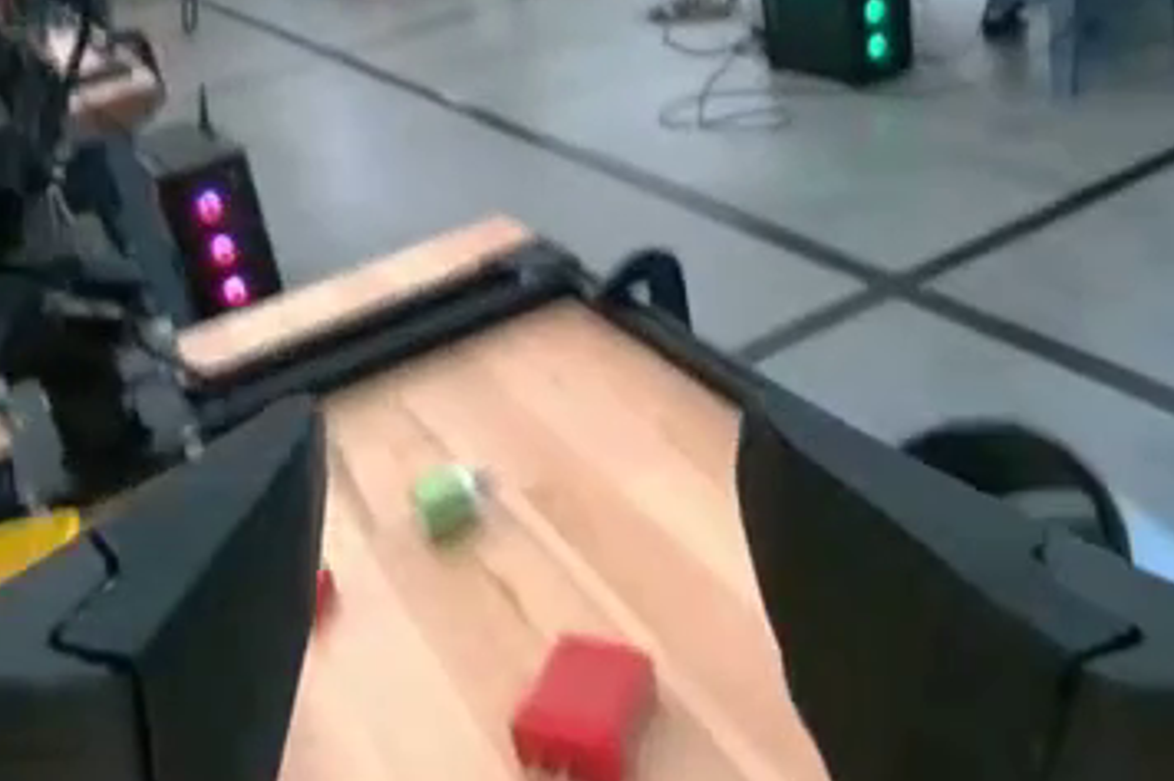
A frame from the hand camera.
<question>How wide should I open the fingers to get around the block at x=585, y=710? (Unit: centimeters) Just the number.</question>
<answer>4.7</answer>
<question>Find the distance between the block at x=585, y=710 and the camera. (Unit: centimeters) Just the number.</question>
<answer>45.2</answer>
